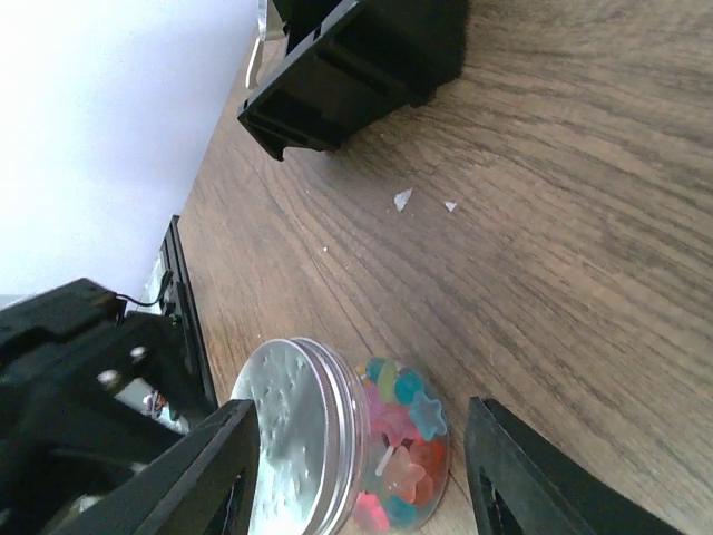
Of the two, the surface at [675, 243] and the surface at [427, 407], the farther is the surface at [427, 407].
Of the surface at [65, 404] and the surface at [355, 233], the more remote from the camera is the surface at [355, 233].
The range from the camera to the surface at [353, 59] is 22.3 cm.
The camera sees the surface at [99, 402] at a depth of 13.9 cm.
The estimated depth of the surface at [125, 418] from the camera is 14.2 cm.
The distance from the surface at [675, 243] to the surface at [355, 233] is 18.3 cm.
